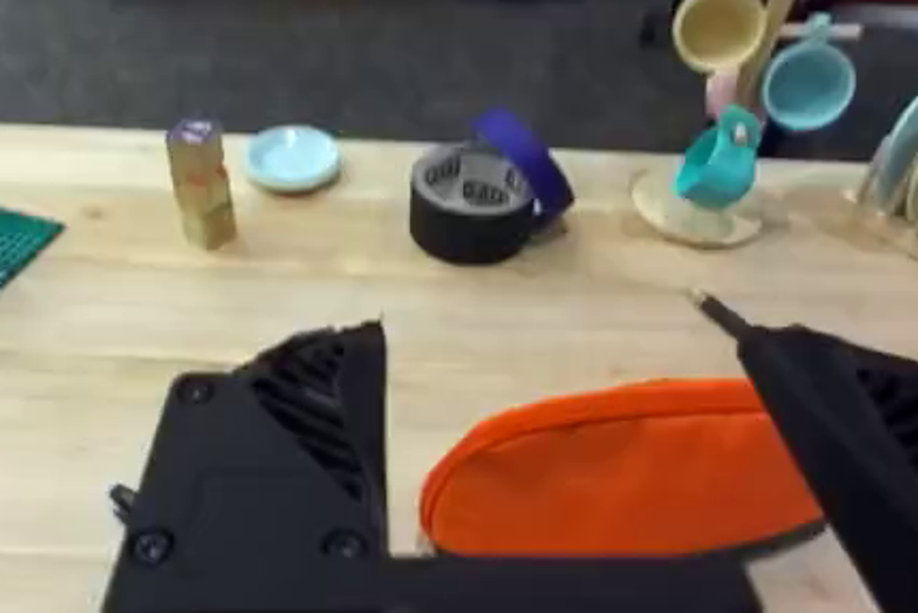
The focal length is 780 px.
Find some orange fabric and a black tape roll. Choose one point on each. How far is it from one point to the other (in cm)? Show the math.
Orange fabric: at (643, 468), depth ≈ 36.0 cm
Black tape roll: at (468, 189), depth ≈ 62.6 cm
Difference across the image ≈ 17.1 cm
Depth difference = 62.6 - 36.0 = 26.6 cm
Straight-line distance = √(difference across the image² + depth difference²) = √(17.1² + 26.6²) = 31.6 cm
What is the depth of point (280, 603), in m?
0.095
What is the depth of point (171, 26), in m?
2.835
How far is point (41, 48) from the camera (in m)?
2.686
